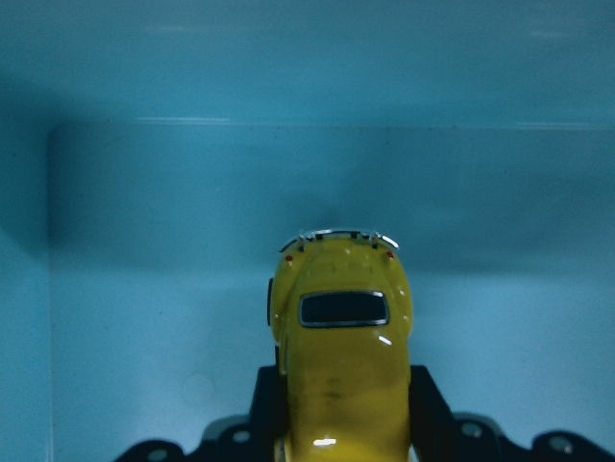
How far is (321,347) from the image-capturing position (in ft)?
0.445

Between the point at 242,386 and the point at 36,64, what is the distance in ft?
0.478

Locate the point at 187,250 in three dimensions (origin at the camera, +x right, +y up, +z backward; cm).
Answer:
(-5.4, -1.0, -19.0)

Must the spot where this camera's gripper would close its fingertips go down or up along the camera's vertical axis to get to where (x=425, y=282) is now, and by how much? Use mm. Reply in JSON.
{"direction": "up", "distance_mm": 36}

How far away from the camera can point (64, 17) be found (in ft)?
0.382

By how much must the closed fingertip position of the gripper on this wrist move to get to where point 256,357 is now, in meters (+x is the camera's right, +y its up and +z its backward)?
(-0.036, 0.003, -0.035)

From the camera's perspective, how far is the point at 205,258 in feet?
0.626

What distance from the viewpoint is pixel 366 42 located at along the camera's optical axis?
0.130 m

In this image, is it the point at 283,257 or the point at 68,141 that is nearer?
the point at 283,257

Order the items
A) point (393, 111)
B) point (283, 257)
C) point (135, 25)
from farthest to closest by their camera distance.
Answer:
point (393, 111), point (283, 257), point (135, 25)

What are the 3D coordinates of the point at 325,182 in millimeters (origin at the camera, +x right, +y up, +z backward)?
(5, 19, -190)

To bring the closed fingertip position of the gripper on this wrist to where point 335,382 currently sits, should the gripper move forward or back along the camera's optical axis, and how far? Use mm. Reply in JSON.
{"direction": "back", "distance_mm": 26}

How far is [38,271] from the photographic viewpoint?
0.601 feet

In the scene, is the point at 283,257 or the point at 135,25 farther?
the point at 283,257

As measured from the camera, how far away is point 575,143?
0.191 metres

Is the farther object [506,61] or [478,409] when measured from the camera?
[478,409]

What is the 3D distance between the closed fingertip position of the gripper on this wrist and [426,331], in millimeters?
54

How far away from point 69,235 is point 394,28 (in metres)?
0.154

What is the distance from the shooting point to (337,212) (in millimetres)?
191

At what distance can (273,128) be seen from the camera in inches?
7.45

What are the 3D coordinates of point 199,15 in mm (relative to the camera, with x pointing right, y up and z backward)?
(-30, 55, -116)

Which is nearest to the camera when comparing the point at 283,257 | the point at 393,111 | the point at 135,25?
the point at 135,25

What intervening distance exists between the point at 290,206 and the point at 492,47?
97 mm

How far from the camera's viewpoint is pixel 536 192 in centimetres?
19.1

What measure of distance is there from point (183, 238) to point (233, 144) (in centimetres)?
4.5

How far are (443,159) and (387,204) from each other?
3.1cm
